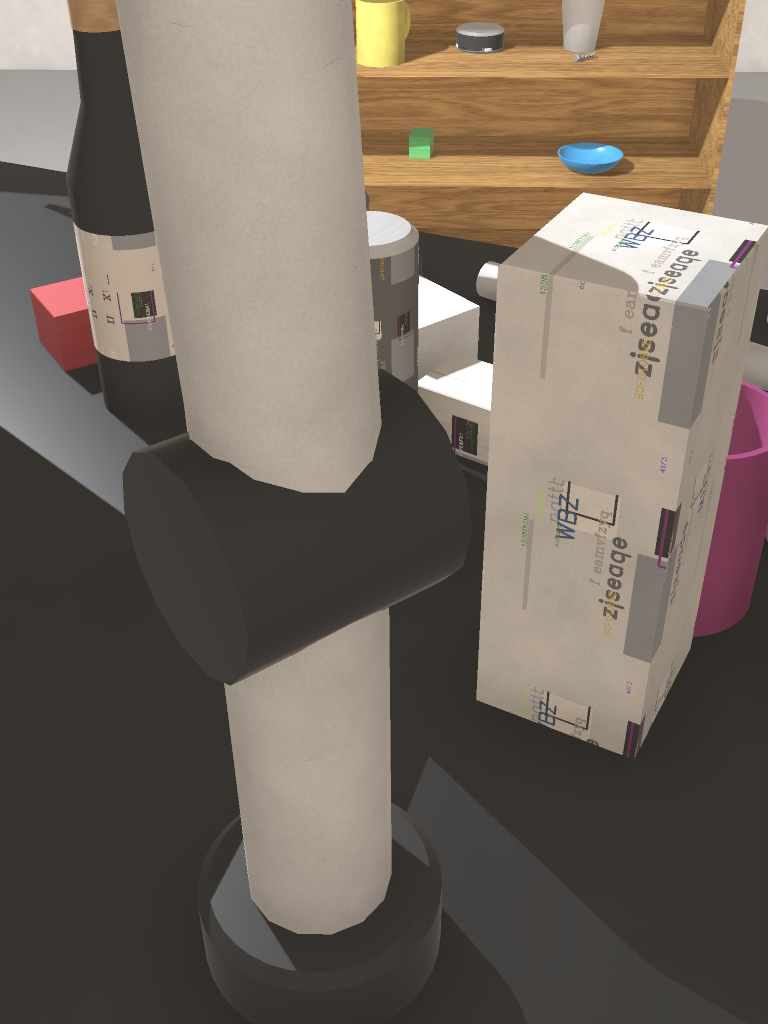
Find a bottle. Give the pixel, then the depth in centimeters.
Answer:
(118, 228), 61.6 centimeters

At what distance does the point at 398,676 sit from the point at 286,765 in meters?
0.192

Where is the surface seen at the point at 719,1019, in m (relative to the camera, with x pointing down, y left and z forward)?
(0.165, -0.109, 0.379)

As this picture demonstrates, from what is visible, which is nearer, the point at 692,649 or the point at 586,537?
the point at 586,537

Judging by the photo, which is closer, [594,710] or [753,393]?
[594,710]

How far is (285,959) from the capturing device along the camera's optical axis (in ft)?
1.177

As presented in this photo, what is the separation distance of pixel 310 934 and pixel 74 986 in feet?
0.290

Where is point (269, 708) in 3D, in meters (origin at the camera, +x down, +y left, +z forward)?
(0.052, 0.030, 0.310)

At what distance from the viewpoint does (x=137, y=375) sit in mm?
667

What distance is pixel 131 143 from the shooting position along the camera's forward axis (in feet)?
1.971

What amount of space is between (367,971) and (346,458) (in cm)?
17.6

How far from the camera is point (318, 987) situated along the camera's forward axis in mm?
354

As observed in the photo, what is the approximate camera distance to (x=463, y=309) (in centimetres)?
67.5

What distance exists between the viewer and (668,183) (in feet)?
6.724

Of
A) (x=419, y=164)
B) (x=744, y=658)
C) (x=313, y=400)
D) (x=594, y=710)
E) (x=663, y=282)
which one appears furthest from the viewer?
(x=419, y=164)

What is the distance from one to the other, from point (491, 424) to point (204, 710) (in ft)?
0.591

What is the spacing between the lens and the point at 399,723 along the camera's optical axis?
48.7cm

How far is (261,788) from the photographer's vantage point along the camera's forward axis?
1.089ft
